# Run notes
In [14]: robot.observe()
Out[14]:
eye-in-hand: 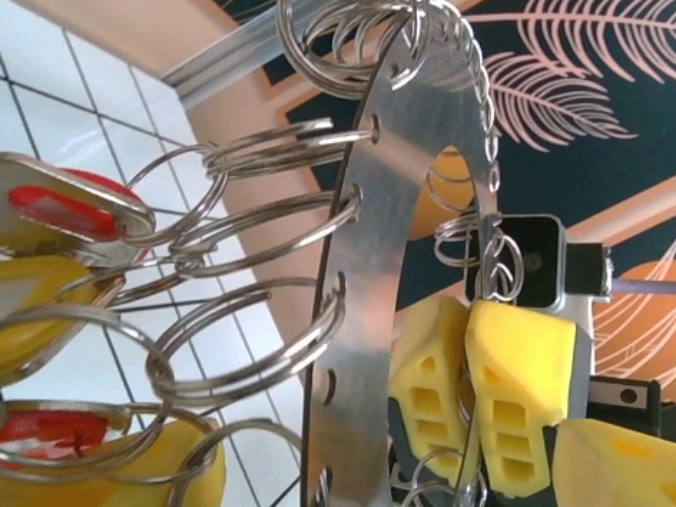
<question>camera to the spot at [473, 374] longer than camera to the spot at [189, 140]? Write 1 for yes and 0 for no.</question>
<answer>0</answer>
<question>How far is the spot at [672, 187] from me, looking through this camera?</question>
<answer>It's about 25.0 inches away.</answer>
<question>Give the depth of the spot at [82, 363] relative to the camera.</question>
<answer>That's 15.5 inches.</answer>
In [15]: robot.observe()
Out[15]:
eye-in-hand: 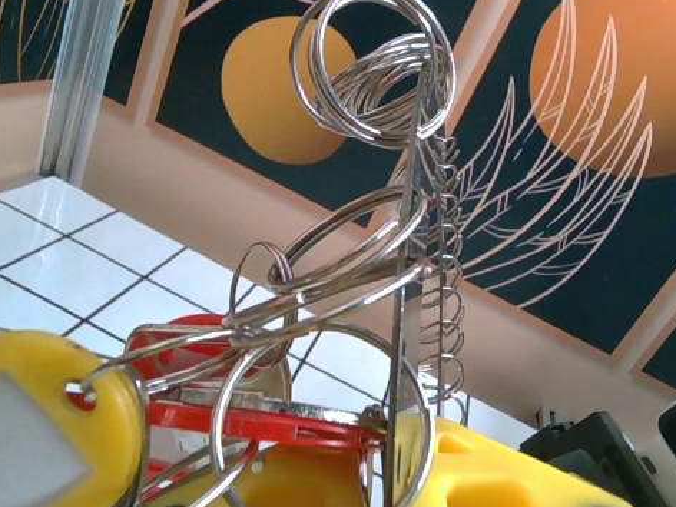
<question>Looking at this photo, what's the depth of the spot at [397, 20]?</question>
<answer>24.5 inches or so.</answer>
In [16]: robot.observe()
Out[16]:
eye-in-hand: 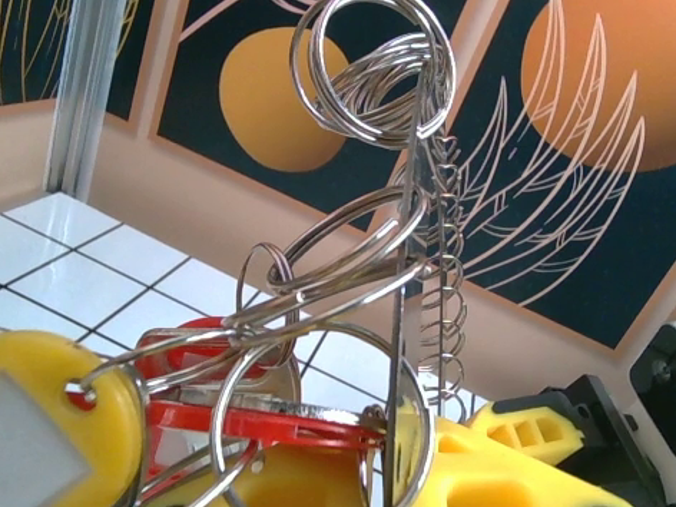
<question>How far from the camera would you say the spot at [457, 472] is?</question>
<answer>Maybe 2.8 inches.</answer>
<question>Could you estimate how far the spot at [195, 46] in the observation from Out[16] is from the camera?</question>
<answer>Somewhere near 27.9 inches.</answer>
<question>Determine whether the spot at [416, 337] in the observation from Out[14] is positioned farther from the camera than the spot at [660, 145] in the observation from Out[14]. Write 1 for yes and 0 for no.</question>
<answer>0</answer>
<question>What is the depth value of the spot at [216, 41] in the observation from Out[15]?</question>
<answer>Roughly 27.1 inches.</answer>
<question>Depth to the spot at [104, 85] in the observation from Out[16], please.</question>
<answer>29.6 inches, roughly.</answer>
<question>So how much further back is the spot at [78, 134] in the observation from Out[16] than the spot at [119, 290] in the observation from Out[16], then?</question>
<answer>By about 5.1 inches.</answer>
